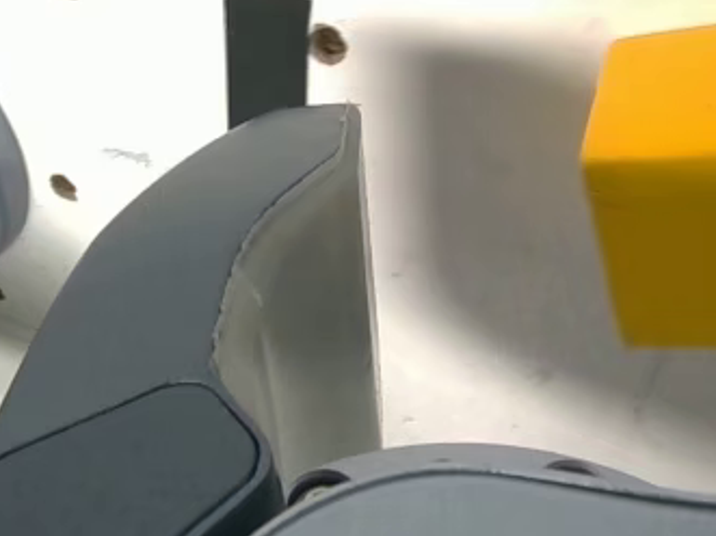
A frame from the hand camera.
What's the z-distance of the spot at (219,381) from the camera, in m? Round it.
0.08 meters
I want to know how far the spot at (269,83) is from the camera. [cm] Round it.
19 centimeters
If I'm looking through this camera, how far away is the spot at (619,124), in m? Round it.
0.13 meters
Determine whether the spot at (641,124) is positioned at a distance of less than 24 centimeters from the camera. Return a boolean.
true
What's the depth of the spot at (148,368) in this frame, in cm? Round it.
8 centimeters
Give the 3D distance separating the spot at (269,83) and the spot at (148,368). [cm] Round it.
12 centimeters
